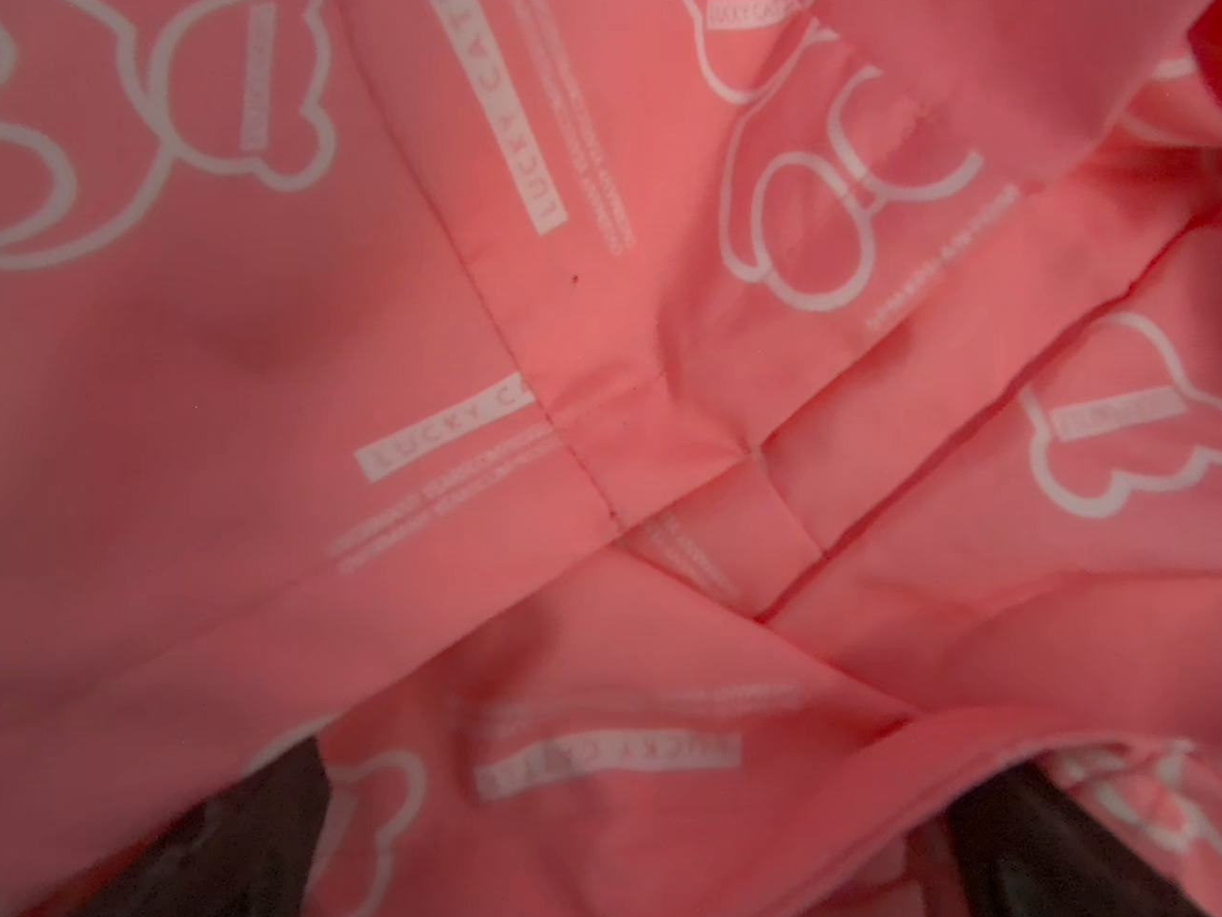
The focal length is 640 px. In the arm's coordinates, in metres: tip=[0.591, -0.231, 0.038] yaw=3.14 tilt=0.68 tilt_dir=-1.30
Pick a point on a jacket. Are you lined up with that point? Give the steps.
Jacket: at (636, 341)
Going straight down, the gripper lands at: (657, 759)
Offset right in the image ≈ 0.000 m
Offset up in the image ≈ 0.060 m
Image right, in the arm's axes = (cos(yaw), sin(yaw)) = (cos(3.14), sin(3.14)) = (-1.000, 0.002)
Image up, in the arm's axes = (-sin(yaw), cos(yaw)) = (-0.002, -1.000)
Move = offset right × image right + offset up × image up = 0.000 × (-1.000, 0.002) + 0.060 × (-0.002, -1.000) = (0.000, -0.060) m
Goal = tip + move = (0.591, -0.231) + (0.000, -0.060) = (0.591, -0.291) m
Distance to move = √(0.000² + (-0.060)²) = 0.060 m
Lined up (within 0.02 m)? 0.060 ≥ 0.02, so no
